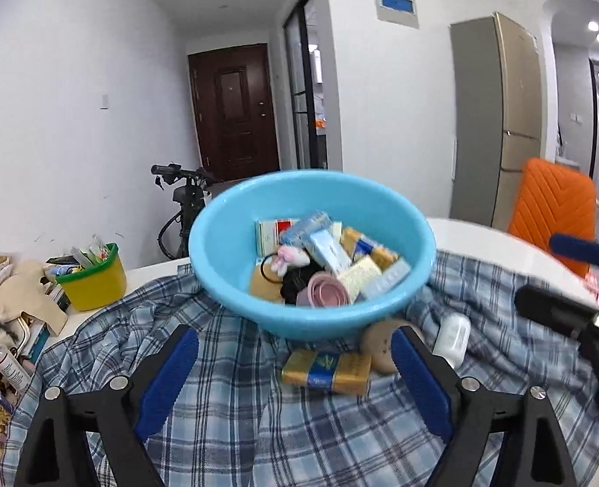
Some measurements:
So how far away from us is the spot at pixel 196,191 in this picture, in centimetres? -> Looks like 108 cm.
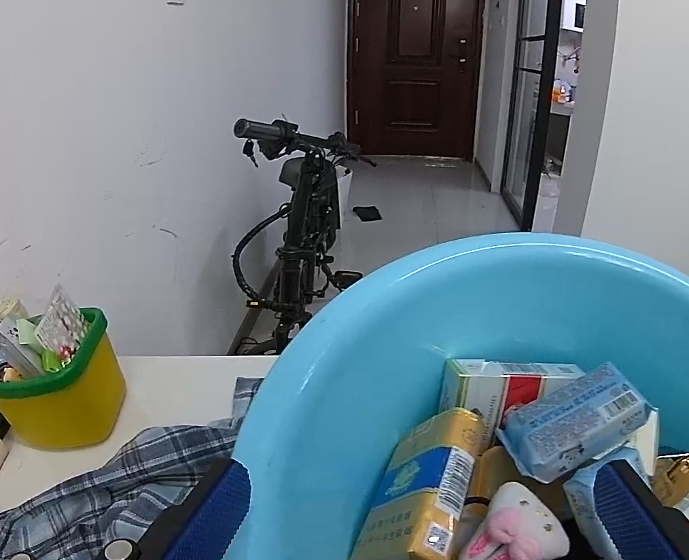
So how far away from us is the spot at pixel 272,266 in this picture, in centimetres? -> Looks like 199 cm.
